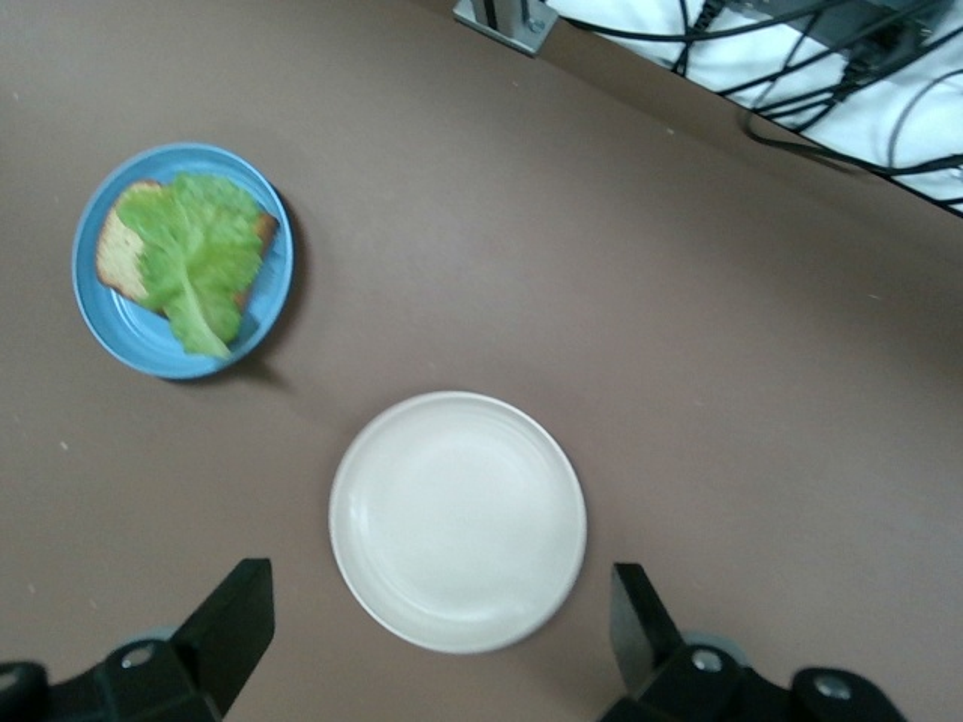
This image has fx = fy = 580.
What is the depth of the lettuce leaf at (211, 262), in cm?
49.0
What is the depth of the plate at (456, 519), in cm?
44.2
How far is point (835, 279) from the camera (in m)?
0.45
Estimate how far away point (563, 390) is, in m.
0.47
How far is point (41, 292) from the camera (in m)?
0.53
